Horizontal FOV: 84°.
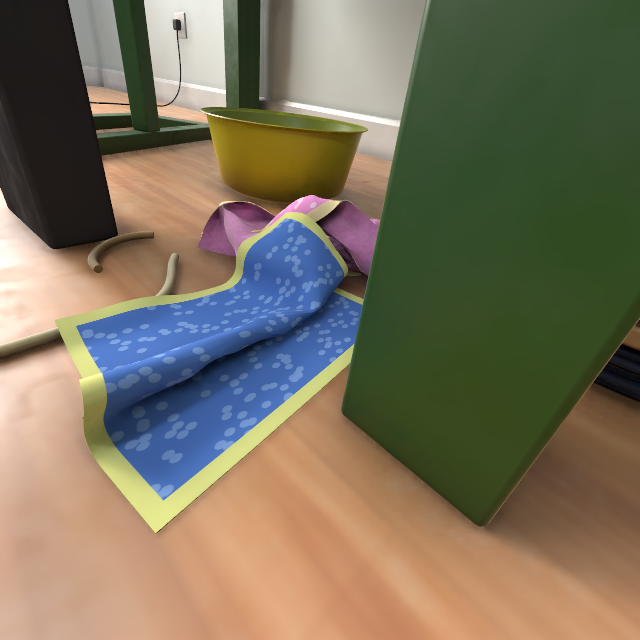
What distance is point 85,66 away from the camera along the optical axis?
6.948 ft

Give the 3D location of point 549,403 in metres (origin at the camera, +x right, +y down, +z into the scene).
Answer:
(0.073, 0.026, 0.111)

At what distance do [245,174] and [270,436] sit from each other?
417 millimetres

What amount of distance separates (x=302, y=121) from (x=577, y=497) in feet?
2.178

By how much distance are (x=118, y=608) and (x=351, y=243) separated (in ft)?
0.861

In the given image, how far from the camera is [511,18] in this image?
8.7 centimetres

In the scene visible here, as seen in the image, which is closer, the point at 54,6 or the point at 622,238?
the point at 622,238

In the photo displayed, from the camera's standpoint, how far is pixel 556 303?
0.330 ft

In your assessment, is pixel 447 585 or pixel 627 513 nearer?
pixel 447 585

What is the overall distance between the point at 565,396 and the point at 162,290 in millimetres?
259

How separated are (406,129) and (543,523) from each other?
0.570ft

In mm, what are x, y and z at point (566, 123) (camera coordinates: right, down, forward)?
(61, -48, 86)

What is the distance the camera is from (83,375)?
0.646ft

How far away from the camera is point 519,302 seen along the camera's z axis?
0.353 feet

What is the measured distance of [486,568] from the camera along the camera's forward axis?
13.8cm

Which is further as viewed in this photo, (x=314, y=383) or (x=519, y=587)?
(x=314, y=383)

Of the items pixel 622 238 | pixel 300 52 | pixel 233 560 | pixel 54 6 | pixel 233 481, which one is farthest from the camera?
pixel 300 52

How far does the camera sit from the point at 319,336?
0.253m

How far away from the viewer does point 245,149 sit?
18.36 inches

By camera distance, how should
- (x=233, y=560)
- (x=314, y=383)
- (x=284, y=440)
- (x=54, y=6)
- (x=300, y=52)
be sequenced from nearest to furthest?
(x=233, y=560) < (x=284, y=440) < (x=314, y=383) < (x=54, y=6) < (x=300, y=52)

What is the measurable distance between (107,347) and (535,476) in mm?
252

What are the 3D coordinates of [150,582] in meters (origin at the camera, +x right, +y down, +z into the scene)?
(-0.059, 0.092, 0.122)

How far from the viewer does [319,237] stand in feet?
0.953
